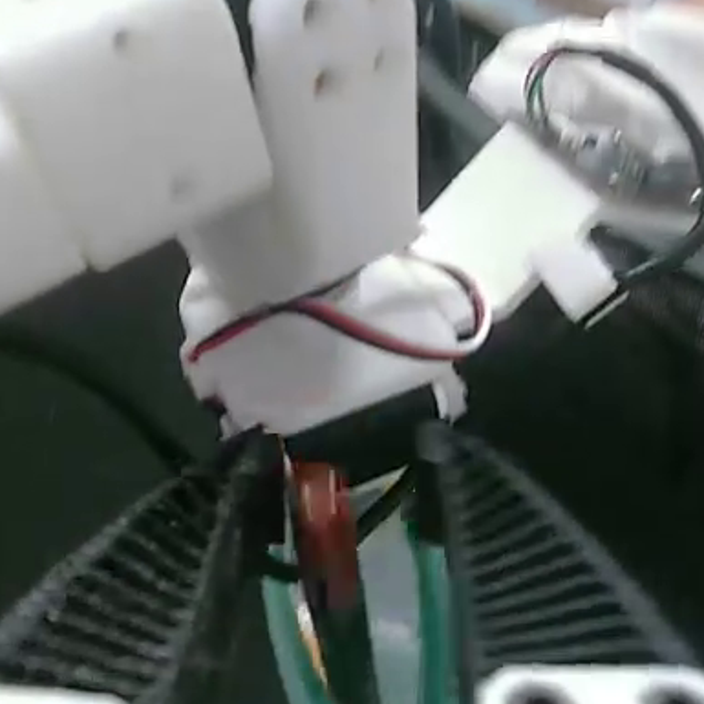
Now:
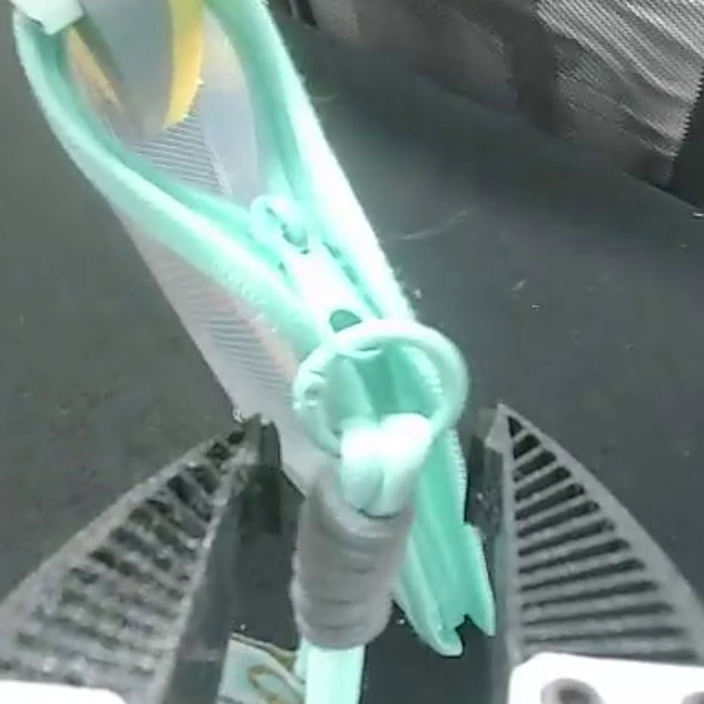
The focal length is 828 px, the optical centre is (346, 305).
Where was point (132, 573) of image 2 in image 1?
on the gripper
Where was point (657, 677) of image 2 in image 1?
on the gripper
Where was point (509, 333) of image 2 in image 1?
hidden
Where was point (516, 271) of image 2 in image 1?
hidden
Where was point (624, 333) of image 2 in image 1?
out of view
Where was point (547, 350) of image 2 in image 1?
out of view
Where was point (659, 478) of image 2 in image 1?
out of view
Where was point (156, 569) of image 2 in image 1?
on the gripper
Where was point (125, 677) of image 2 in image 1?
on the gripper
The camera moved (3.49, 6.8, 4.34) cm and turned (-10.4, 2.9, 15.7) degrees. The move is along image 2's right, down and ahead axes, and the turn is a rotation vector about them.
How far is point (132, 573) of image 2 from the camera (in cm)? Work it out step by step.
Same point in image 1: it moves with the camera, so can't triangulate
Depth: about 9.4 cm
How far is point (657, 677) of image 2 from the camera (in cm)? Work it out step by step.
Same point in image 1: it moves with the camera, so can't triangulate
Depth: about 7.8 cm
